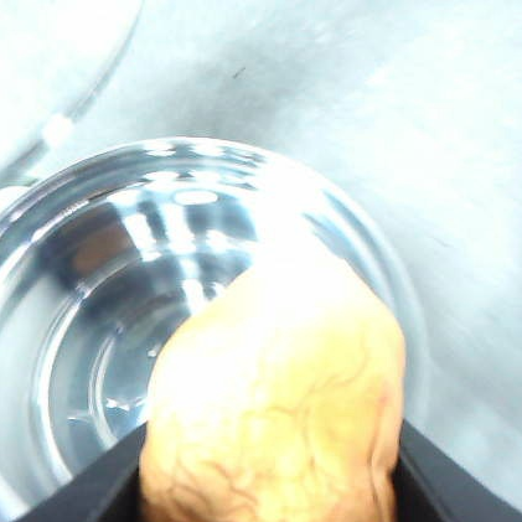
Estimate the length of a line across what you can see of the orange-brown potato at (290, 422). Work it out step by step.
True size ≈ 4.4 cm
Edges: (150, 418), (398, 426)
Size in the image = √((398 − 150)² + (426 − 418)²) = 248 px
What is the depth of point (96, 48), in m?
0.501
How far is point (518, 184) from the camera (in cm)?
46.1
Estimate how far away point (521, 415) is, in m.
0.397
